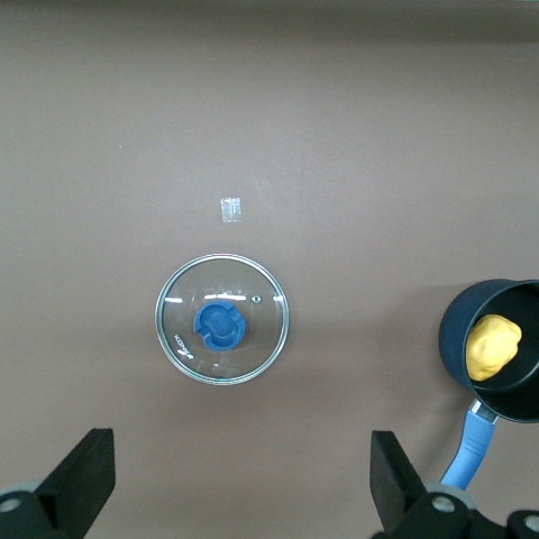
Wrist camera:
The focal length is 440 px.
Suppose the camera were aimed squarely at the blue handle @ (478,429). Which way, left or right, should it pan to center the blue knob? Left
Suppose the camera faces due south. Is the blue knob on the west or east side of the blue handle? East
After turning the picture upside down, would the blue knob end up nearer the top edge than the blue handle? No
